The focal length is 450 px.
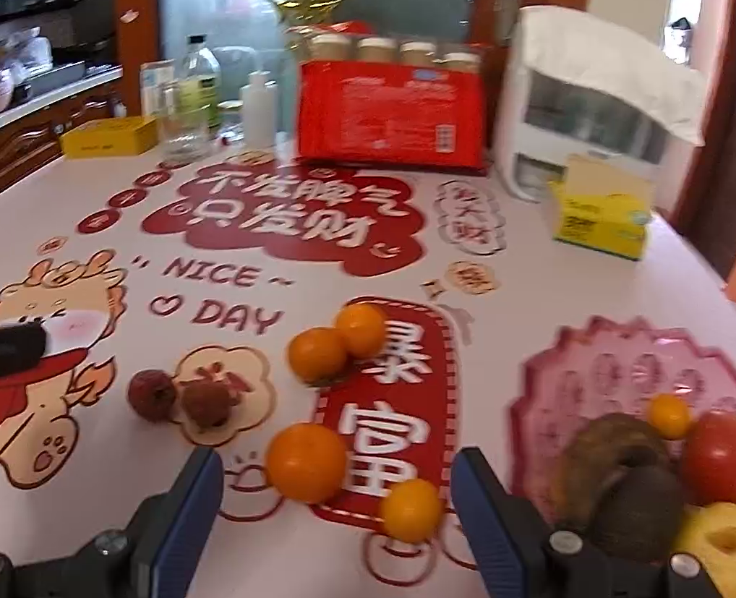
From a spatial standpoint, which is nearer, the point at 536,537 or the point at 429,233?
the point at 536,537

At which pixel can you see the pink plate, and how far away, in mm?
[588,348], 267 mm

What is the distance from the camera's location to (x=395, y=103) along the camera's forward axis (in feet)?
1.957

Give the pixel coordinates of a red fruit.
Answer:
(715,456)

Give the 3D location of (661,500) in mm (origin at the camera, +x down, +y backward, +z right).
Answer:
(102, -180, 161)

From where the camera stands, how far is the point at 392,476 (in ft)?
0.808

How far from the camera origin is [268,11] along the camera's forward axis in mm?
678

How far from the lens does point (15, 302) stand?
332mm

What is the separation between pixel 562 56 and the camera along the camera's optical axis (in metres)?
0.470

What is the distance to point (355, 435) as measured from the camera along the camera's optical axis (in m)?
0.268

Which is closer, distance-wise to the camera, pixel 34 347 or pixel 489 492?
pixel 489 492

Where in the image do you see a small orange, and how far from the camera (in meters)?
(411, 510), 0.202 meters

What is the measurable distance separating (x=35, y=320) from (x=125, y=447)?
0.184 meters

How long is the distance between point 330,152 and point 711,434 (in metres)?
0.570

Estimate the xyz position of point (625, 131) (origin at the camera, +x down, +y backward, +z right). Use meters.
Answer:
(-0.251, -0.533, 0.377)

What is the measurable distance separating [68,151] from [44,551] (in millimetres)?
745

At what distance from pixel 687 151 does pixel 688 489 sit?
3.300 m

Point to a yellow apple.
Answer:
(722,547)

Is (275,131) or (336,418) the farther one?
(275,131)

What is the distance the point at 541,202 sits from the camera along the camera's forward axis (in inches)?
23.81

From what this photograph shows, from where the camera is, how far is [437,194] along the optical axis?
0.595 metres
